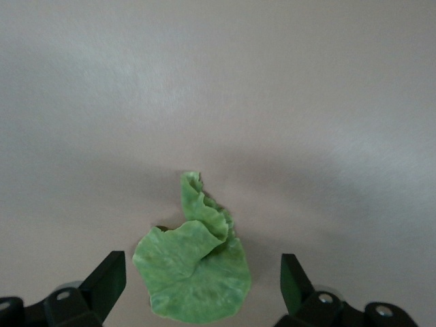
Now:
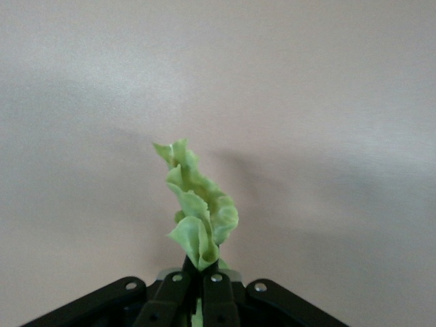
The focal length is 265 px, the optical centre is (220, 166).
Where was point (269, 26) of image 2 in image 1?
[330, 88]
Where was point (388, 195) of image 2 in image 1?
[425, 256]
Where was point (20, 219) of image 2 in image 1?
[59, 250]
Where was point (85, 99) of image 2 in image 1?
[139, 139]
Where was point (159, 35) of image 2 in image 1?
[221, 84]
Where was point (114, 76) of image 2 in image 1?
[171, 120]
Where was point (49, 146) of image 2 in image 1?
[96, 181]
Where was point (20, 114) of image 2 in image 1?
[70, 148]
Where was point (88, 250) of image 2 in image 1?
hidden
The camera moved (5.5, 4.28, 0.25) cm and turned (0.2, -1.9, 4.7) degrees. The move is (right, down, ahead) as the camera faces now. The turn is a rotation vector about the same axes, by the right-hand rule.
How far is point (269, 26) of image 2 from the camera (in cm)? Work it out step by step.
Match in image 1: (330, 88)
Lens distortion: small
Without the rotation = (330, 88) rotated by (-0.2, 1.9, -4.7) degrees = (333, 79)
Shift in x = 333 - 269 = 64 px
Pixels from centre = 333 - 220 = 113 px
Depth = (focal length * move right - pixels from centre * move ahead) / shift = (265 * 5.5 - 113 * 0.25) / 64 = (1457.5 - 28.25) / 64 = 1429.25 / 64 = 22.3 cm
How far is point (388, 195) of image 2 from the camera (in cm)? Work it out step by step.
Match in image 1: (425, 256)
Lens distortion: small
Without the rotation = (425, 256) rotated by (-0.2, 1.9, -4.7) degrees = (447, 242)
Shift in x = 447 - 388 = 59 px
Pixels from centre = 447 - 220 = 227 px
Depth = (focal length * move right - pixels from centre * move ahead) / shift = (265 * 5.5 - 227 * 0.25) / 59 = (1457.5 - 56.75) / 59 = 1400.75 / 59 = 23.7 cm
